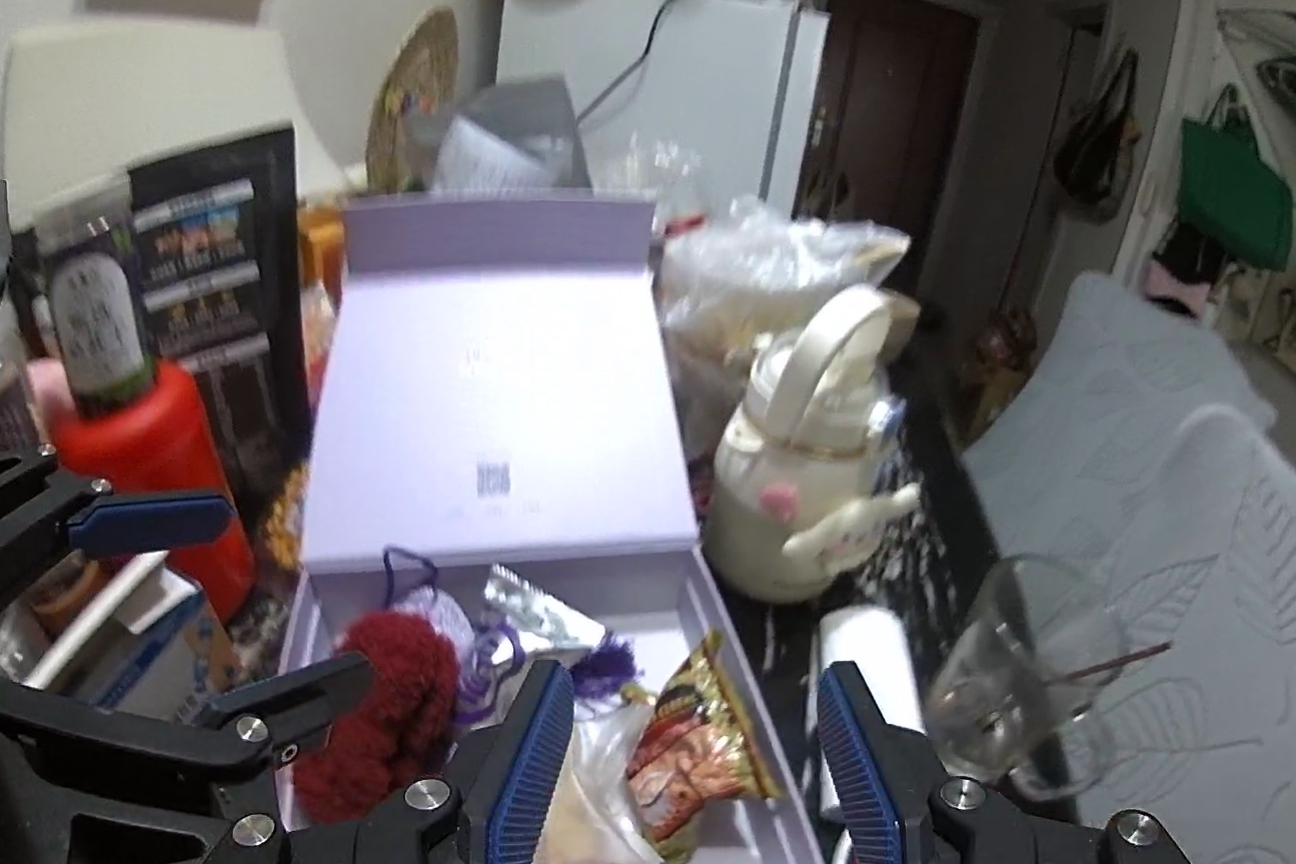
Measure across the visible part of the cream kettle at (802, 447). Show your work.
Actual size ≈ 9.5 cm
Edges: (714, 459), (896, 435)
Size in the image = √((896 - 714)² + (459 - 435)²) = 184 px
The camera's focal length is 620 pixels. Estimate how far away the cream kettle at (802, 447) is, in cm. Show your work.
Depth = focal length · actual size / size in the image = 620 · 9.5 / 184 = 32.0 cm
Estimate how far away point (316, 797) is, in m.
0.179
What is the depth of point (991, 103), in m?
2.374
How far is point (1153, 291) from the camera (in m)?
1.207
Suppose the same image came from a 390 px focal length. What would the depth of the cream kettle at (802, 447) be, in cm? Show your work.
Depth = focal length · actual size / size in the image = 390 · 9.5 / 184 = 20.1 cm
